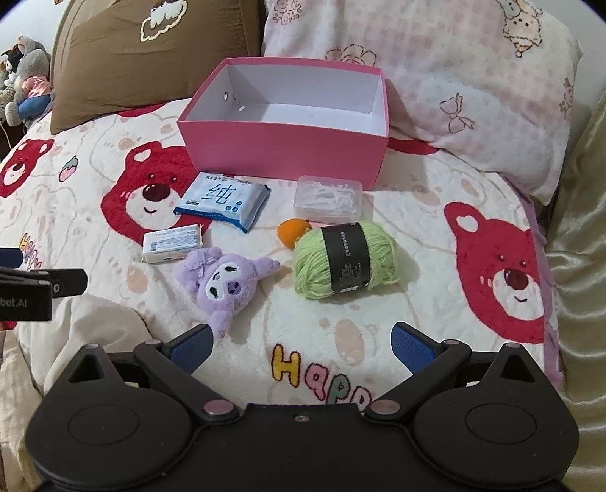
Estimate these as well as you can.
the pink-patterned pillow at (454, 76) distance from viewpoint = 370 millimetres.
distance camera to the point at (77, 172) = 423 millimetres.
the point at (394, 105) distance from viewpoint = 447 millimetres.
